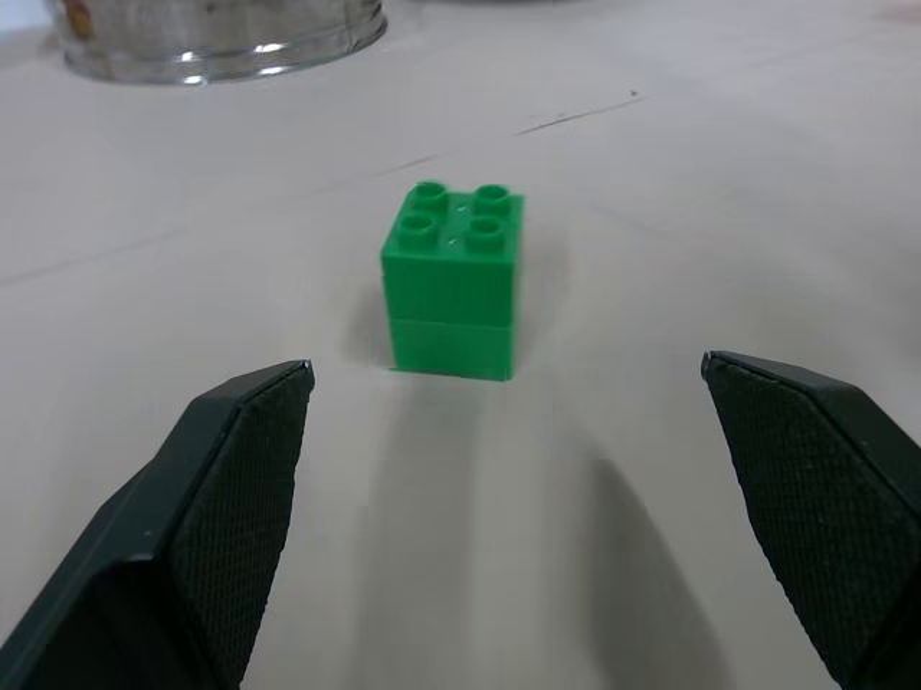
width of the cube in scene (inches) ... 1.2
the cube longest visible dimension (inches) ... 1.9
